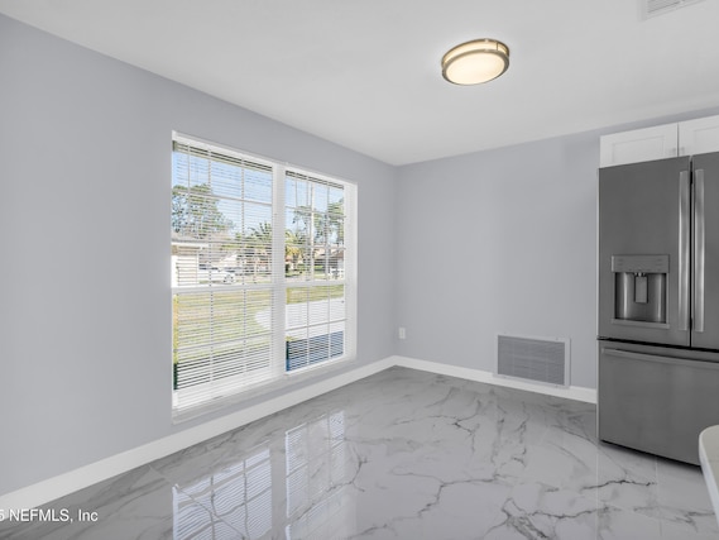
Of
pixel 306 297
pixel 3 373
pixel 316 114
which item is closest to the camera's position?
pixel 3 373

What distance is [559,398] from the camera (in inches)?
135

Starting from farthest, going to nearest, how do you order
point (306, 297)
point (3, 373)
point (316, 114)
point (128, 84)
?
point (306, 297) → point (316, 114) → point (128, 84) → point (3, 373)

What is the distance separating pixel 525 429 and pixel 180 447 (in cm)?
252

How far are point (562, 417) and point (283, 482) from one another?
230 centimetres

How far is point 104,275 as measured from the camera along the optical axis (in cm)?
217

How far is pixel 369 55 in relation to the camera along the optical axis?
2156 mm

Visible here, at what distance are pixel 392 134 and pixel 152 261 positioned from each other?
233 cm

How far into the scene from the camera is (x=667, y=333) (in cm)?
228

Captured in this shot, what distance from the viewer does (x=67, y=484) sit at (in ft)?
6.61

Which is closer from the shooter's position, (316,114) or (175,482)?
(175,482)

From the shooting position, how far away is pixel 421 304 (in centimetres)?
440

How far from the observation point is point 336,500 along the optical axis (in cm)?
199

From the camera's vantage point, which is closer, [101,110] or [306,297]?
[101,110]

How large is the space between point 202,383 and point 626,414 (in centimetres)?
294

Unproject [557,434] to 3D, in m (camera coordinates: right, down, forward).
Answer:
(1.49, 1.23, 2.73)

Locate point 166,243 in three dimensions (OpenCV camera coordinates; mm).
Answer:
(-1284, -177, 2445)

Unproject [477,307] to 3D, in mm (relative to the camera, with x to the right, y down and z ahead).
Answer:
(1286, 414, 3993)

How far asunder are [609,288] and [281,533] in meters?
2.47

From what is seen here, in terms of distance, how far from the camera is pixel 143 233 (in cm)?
234

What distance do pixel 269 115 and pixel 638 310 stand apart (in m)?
3.09

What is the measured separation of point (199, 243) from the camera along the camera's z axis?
8.76 feet
